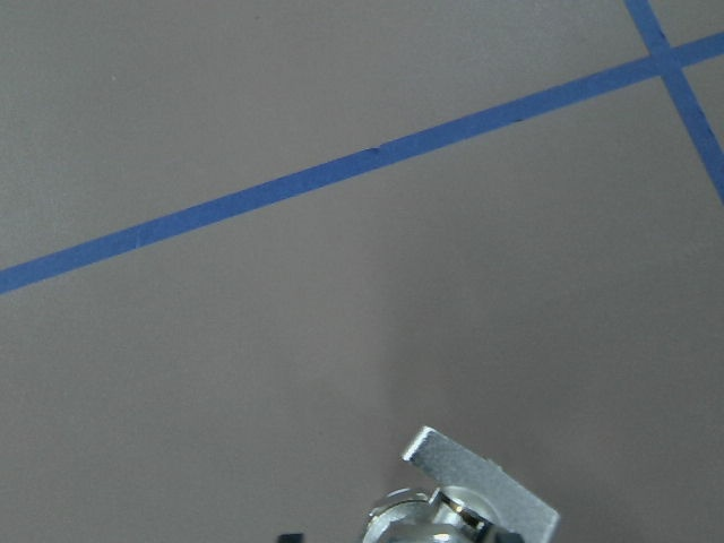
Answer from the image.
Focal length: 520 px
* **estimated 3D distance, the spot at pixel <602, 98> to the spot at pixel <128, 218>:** 21.8 centimetres
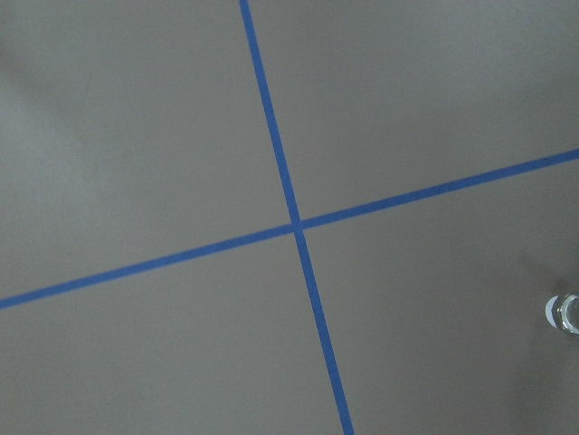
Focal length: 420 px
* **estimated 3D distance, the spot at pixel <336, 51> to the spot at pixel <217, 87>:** 14.2 centimetres
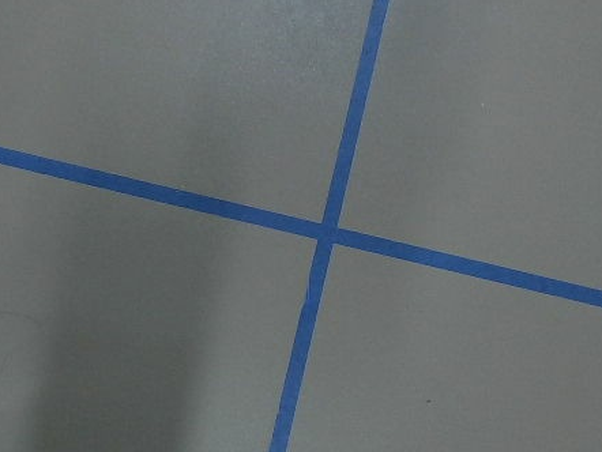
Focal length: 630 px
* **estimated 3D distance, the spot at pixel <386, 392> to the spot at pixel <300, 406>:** 5.2 centimetres
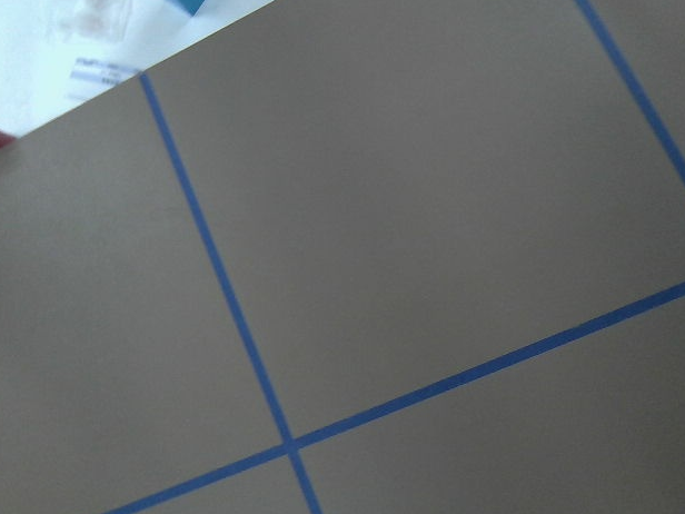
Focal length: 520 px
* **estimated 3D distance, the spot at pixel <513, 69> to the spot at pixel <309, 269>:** 25.5 centimetres
